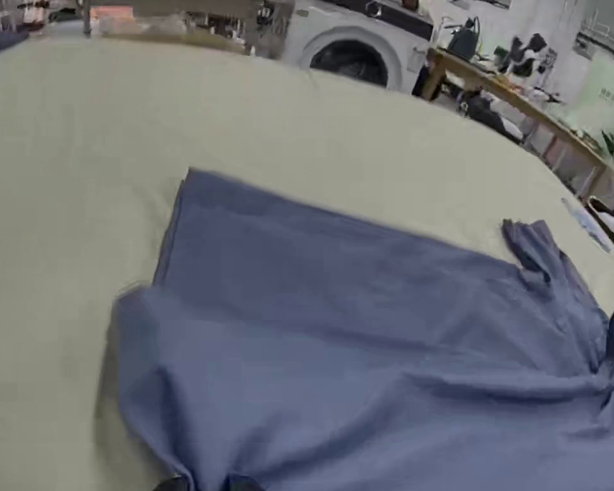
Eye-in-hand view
### Looking at this photo, what's the depth of the shirt at (351,352)?
20.2 cm

### I want to know how far pixel (326,343) is from the camera.
20.1 cm

### Identify the one closer to the camera: pixel (111,425) or pixel (23,249).
pixel (111,425)

### Estimate depth: pixel (293,312).
21.3 cm

### Of pixel (467,351) and pixel (335,20), which is a longer way from the camera?
pixel (335,20)

### How far is pixel (477,135) from where the picture was taken?
101.1 cm

